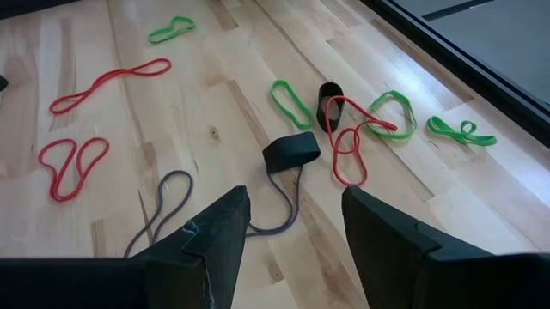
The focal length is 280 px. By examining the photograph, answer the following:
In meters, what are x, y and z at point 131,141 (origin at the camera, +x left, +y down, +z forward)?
(0.145, -0.012, 0.283)

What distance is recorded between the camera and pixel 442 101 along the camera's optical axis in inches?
11.53

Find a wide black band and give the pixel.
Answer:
(291, 153)

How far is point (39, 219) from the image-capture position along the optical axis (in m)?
0.24

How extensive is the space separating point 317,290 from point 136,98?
274mm

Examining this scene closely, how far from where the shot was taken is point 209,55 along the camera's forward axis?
354 millimetres

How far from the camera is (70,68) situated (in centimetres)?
35.3

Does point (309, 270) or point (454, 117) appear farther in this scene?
point (454, 117)

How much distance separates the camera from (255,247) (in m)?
0.22

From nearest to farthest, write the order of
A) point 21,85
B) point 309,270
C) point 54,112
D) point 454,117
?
point 309,270 → point 454,117 → point 54,112 → point 21,85

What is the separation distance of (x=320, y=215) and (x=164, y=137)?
17.2 centimetres

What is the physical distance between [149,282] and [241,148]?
0.24m

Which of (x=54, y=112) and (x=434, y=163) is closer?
(x=434, y=163)

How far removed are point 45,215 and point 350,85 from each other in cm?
32.1

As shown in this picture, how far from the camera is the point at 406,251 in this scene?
0.07 m

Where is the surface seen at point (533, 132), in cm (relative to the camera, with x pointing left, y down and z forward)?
(-24.8, -2.0, 26.3)

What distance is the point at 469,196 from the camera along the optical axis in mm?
233

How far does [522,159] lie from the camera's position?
25.0 cm
